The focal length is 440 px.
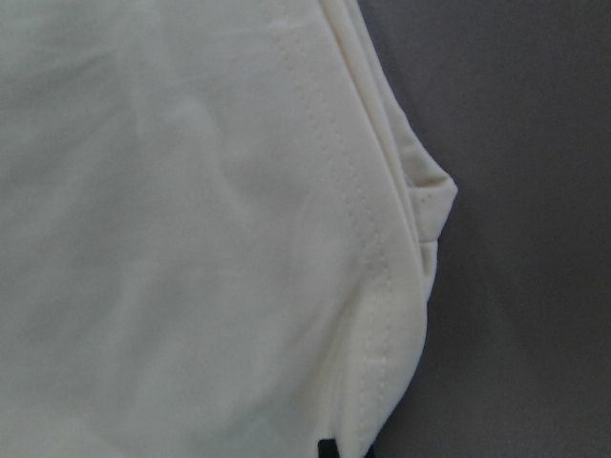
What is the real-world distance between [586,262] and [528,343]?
0.036 m

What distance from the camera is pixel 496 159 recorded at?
157 millimetres

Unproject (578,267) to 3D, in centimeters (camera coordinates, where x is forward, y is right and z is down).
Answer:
(15.8, 9.7, 1.4)

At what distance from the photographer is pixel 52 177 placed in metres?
0.151

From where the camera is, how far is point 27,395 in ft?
0.485

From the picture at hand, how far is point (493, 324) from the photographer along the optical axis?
157 mm

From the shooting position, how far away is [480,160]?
6.19 inches

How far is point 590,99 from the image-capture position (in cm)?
15.8

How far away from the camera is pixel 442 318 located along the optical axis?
0.157m

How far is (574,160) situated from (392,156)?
67 millimetres

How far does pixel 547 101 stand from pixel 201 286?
138mm

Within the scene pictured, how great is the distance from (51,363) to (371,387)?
107 millimetres

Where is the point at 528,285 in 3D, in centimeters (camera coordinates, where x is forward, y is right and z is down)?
(15.7, 7.9, 2.1)

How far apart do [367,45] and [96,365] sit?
14.3 cm

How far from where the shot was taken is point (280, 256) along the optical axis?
0.490ft

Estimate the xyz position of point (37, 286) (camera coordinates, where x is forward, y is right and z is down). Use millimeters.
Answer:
(149, -91, 20)

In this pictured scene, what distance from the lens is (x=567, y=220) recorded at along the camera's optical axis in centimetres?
15.8

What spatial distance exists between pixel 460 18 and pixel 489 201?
0.217 feet
